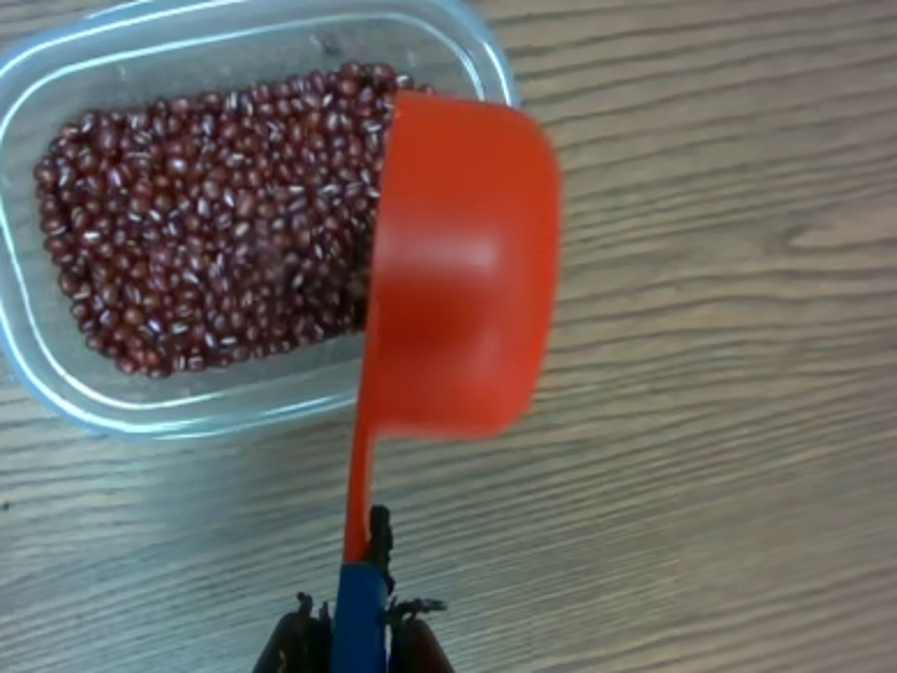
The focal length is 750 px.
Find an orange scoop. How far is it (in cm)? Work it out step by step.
Location: (468, 190)
Endpoints: (365, 325), (544, 344)
Apparent size = √((544 - 365)² + (344 - 325)²) = 180 px
Real size ≈ 2.9 cm
Depth = focal length × real size / apparent size = 750 × 2.9 / 180 = 12.1 cm
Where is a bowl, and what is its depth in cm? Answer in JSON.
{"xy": [227, 35], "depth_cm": 20.9}
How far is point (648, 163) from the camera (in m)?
0.304
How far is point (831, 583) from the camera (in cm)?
34.9
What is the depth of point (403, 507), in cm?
30.8
